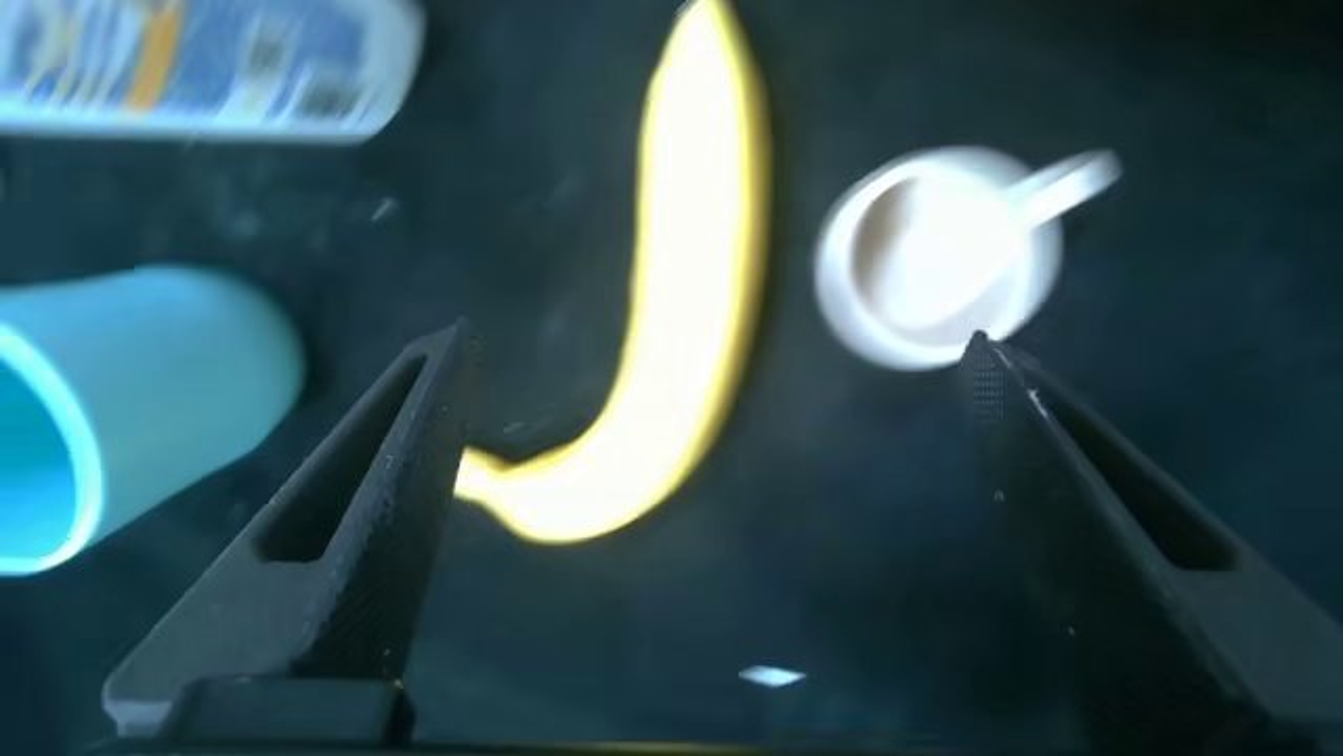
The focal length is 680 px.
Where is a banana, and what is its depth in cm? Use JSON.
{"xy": [662, 334], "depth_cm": 20.4}
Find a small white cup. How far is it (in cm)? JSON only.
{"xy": [936, 250], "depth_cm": 20.5}
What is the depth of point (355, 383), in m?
0.262
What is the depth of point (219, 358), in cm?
21.4
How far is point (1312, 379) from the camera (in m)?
0.205
